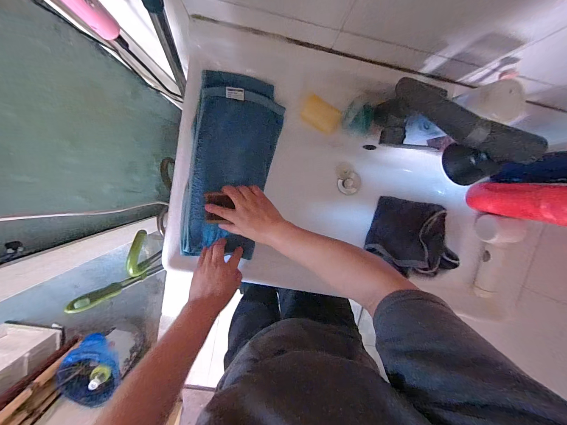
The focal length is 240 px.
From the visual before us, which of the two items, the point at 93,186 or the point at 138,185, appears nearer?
the point at 93,186

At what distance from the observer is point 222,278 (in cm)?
43.6

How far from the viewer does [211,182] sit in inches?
19.60

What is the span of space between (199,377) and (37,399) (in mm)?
614

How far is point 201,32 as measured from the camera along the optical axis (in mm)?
409

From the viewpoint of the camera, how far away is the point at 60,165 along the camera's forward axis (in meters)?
0.423

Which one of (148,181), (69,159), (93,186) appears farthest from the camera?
(148,181)

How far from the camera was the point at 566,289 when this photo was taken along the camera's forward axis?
1.551 ft

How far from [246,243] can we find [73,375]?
1148 millimetres

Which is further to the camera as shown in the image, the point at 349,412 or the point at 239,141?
the point at 239,141

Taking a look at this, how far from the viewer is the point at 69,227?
45.8cm

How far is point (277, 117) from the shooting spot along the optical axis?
0.492m

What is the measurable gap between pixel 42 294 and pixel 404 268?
5.418ft

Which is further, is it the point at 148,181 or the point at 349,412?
the point at 148,181

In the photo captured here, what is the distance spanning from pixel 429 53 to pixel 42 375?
5.238ft

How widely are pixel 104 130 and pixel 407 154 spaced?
692 mm

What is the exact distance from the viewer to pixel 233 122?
19.06 inches

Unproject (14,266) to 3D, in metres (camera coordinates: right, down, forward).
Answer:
(-0.418, 0.083, 0.370)

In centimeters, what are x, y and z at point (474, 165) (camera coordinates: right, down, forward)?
(20.3, -5.0, 25.3)

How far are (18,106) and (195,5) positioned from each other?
29.6 cm

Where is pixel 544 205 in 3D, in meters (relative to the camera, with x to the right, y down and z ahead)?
(0.435, -0.012, 0.398)

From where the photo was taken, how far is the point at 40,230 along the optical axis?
40.2 cm

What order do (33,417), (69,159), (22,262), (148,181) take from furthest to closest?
(33,417)
(148,181)
(69,159)
(22,262)
